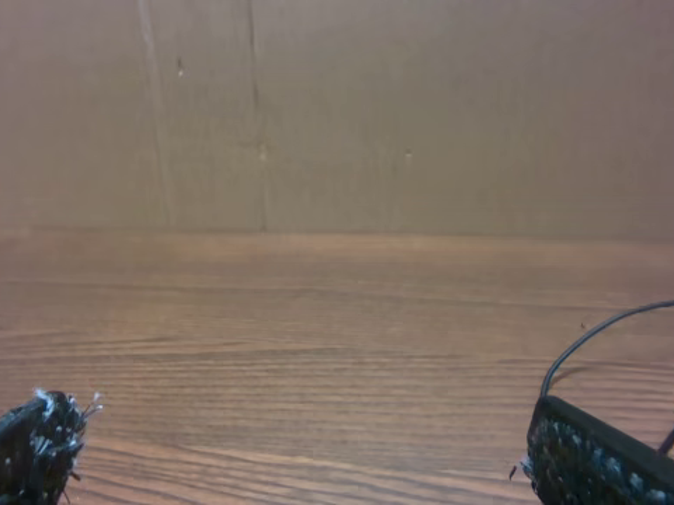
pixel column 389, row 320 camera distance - 44.8 centimeters
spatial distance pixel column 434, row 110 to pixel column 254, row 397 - 39.9 centimeters
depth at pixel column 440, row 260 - 55.8 centimeters
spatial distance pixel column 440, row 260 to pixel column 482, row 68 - 22.9 centimeters
